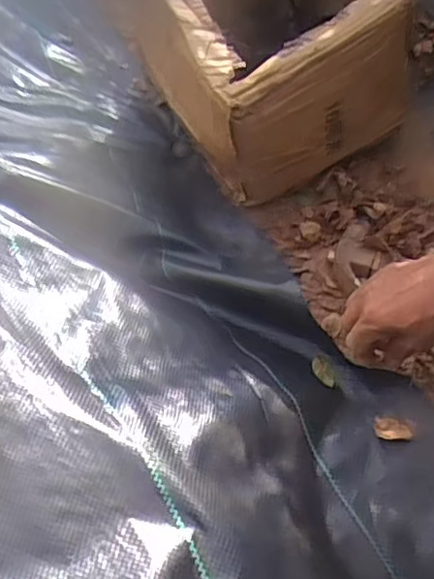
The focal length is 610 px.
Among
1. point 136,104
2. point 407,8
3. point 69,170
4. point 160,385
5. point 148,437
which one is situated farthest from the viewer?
point 136,104

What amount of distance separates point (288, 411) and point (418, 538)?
0.538 feet

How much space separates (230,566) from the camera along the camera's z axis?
48.6 cm

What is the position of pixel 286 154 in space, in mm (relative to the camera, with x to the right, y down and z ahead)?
(82, -159, 711)

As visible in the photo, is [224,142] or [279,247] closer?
[224,142]

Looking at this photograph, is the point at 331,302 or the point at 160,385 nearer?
the point at 160,385

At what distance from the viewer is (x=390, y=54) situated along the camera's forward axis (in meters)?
0.673

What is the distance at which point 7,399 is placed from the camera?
1.681ft

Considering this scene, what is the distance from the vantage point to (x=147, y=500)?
0.493m

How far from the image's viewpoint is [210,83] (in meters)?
0.629

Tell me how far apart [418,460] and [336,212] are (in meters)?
0.316

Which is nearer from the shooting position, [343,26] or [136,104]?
[343,26]

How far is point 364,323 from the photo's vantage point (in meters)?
0.539

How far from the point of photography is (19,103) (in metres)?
0.840

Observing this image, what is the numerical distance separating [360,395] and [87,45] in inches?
26.29

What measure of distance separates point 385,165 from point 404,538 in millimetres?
462

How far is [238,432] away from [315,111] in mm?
363

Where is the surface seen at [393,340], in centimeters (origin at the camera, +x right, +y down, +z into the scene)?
(16.0, 4.6, 55.1)

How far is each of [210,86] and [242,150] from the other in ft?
0.267

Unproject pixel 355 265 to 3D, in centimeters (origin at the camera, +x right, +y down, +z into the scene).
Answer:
(16.2, -2.9, 71.2)

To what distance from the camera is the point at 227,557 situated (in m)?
0.489

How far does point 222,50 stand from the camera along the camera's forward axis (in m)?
0.655

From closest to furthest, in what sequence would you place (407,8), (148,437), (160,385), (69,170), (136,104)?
1. (148,437)
2. (160,385)
3. (407,8)
4. (69,170)
5. (136,104)
